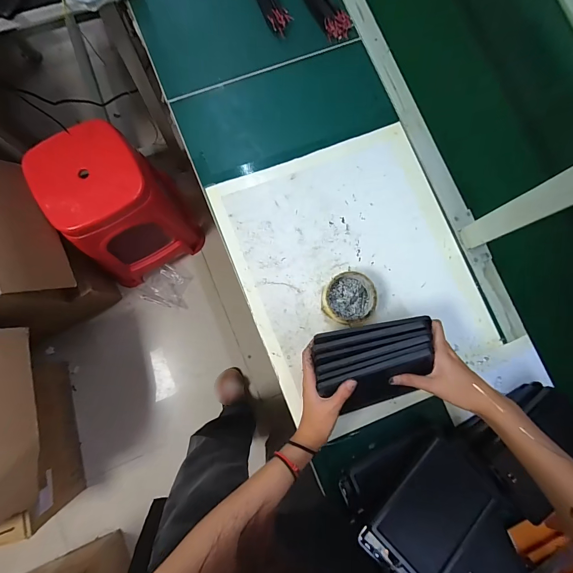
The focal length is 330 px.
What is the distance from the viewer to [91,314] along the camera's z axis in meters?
1.184

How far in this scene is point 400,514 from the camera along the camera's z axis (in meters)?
0.456

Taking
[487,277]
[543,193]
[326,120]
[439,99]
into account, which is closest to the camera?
[543,193]

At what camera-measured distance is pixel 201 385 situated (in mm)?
1303

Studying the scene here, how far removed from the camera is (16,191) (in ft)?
2.724

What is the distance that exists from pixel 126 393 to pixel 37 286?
2.059ft

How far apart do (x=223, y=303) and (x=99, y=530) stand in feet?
3.019

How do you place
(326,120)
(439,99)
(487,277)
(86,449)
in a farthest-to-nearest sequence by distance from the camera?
1. (86,449)
2. (439,99)
3. (326,120)
4. (487,277)

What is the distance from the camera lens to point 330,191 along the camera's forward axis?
61.1 centimetres

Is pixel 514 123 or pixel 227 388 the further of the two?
pixel 227 388

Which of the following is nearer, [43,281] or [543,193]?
[543,193]

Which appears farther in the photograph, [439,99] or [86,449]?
[86,449]

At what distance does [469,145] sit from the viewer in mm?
862

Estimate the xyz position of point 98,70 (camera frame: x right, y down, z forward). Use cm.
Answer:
(-73.4, -84.1, 129.8)

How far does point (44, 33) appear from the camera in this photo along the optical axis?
4.317 ft

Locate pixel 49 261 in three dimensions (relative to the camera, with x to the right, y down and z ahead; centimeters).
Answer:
(-60.8, -6.4, 85.2)

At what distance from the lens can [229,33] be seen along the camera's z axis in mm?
643

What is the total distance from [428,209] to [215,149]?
40.5 centimetres

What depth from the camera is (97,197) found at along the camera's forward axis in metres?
0.878

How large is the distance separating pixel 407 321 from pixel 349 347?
88 mm

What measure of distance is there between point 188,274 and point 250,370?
17.64 inches

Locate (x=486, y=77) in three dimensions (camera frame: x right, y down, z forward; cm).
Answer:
(48.0, -50.1, 79.8)

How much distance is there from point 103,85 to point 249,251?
1247 millimetres
